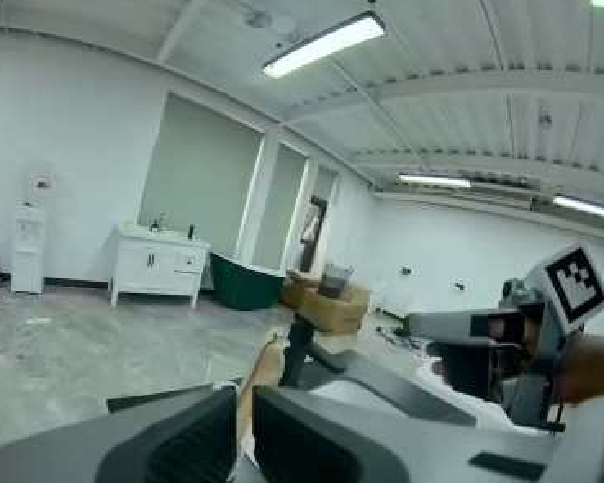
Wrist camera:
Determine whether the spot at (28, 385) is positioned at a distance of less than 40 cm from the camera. No.
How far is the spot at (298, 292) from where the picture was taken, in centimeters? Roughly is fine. 374 cm.
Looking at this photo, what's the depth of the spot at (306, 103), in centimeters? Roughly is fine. 328 cm.
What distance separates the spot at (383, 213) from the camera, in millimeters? 5633 mm.
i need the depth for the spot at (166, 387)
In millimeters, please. 1230 mm.
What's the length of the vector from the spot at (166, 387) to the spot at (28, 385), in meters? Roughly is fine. 0.84 m.
